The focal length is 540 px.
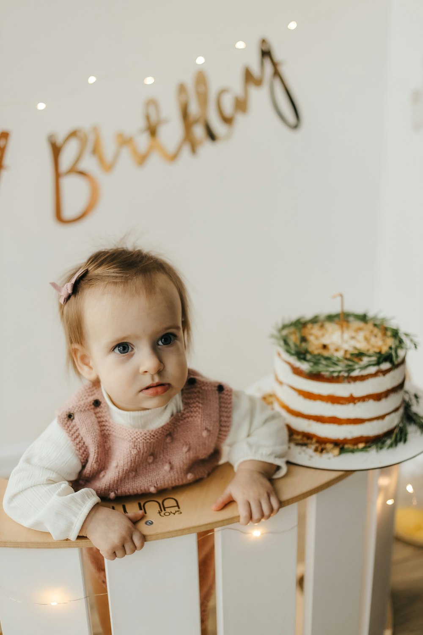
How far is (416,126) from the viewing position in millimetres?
1622

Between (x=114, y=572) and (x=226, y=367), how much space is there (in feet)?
3.57

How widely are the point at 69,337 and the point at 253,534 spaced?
1.40ft

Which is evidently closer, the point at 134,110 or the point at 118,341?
the point at 118,341

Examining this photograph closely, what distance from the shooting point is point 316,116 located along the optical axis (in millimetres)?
1700

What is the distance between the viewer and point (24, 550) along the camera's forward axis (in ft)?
2.60

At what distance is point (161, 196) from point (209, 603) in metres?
1.04

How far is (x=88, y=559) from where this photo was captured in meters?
1.04

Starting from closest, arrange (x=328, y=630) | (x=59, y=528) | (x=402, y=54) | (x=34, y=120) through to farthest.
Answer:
(x=59, y=528), (x=328, y=630), (x=34, y=120), (x=402, y=54)

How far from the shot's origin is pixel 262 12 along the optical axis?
4.93ft

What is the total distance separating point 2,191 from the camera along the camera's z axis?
141 centimetres

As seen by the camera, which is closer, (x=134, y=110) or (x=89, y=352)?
(x=89, y=352)

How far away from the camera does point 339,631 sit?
3.44 ft

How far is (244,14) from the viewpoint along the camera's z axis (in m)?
1.49

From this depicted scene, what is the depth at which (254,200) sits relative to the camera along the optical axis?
66.2 inches

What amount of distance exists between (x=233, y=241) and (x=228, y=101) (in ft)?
1.32

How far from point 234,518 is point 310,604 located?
307 mm

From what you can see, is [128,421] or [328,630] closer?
[128,421]

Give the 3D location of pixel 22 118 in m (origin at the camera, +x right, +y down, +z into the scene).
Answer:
(-0.47, -0.50, 1.36)

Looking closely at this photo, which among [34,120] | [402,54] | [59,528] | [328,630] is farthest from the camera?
[402,54]

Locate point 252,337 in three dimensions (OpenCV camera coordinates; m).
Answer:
(0.14, 0.07, 1.84)

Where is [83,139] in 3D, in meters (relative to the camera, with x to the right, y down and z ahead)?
(-0.34, -0.46, 1.42)

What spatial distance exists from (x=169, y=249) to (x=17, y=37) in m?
0.66
